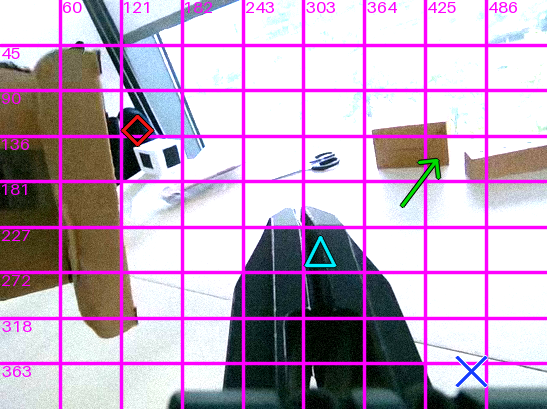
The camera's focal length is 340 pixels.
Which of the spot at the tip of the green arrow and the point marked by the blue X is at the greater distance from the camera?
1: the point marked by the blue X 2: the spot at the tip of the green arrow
2
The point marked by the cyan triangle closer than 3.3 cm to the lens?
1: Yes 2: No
2
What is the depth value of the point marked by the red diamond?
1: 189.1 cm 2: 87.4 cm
2
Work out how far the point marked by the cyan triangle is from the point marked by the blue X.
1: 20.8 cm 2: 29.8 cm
1
